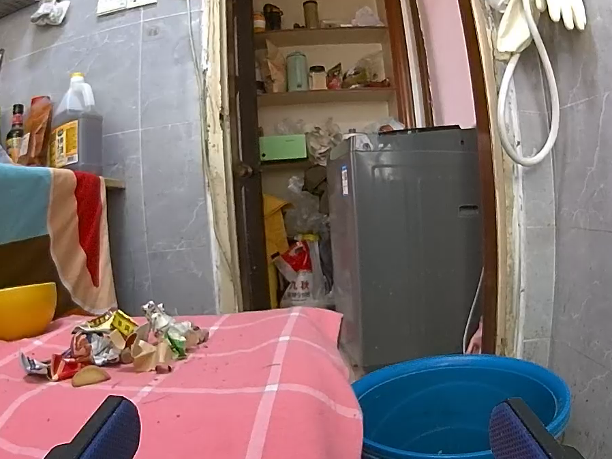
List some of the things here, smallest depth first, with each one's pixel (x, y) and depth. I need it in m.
plastic oil jug: [75, 142]; 0.722 m
dark glass bottle: [15, 135]; 0.806 m
gray washing machine: [405, 226]; 1.315 m
green box: [287, 146]; 1.986 m

